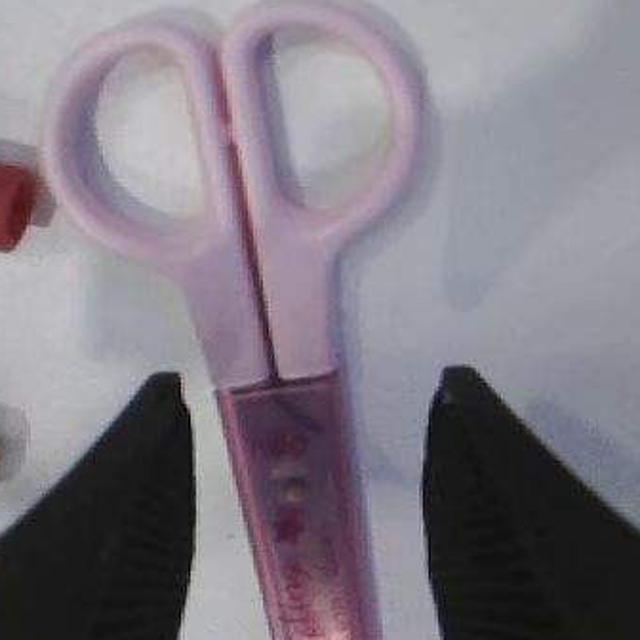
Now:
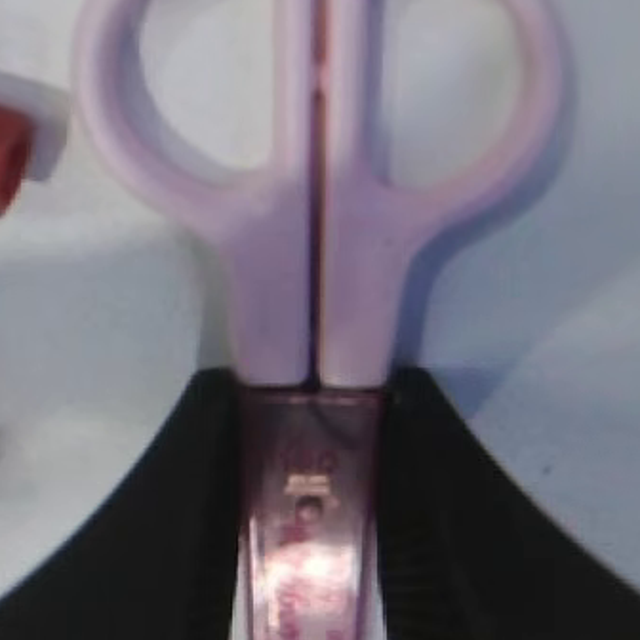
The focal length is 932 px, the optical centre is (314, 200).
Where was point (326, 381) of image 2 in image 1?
[284, 377]
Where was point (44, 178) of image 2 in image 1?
[45, 223]
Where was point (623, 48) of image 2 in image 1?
[487, 87]
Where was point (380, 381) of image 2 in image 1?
[326, 370]
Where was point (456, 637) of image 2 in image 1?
on the gripper
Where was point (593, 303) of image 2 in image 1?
[492, 296]
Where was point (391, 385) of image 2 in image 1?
[328, 372]
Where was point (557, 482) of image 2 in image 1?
hidden
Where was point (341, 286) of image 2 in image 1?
[281, 291]
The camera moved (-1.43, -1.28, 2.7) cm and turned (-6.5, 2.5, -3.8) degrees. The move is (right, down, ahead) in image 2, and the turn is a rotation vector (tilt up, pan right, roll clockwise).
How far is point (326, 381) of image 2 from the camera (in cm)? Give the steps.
In image 1: (284, 377)
Lens distortion: small
With the camera's turn undone = (284, 377) rotated by (6.5, -2.5, 3.8) degrees = (236, 266)
Parallax in y = 266 - 381 = -115 px
Pixels from centre = 266 - 200 = 66 px
Depth = (focal length × move down - pixels from centre × move ahead) / parallax = (932 × (-1.28) - 66 × 2.7) / (-115) = (-1192.96 - 178.2) / (-115) = -1371.16 / (-115) = 11.9 cm
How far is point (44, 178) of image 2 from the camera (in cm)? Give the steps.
In image 1: (45, 223)
Lens distortion: small
With the camera's turn undone = (45, 223) rotated by (6.5, -2.5, 3.8) degrees = (2, 97)
Parallax in y = 97 - 178 = -81 px
Pixels from centre = 97 - 200 = -103 px
Depth = (focal length × move down - pixels from centre × move ahead) / parallax = (932 × (-1.28) - (-103) × 2.7) / (-81) = (-1192.96 - (-278.1)) / (-81) = -914.86 / (-81) = 11.3 cm
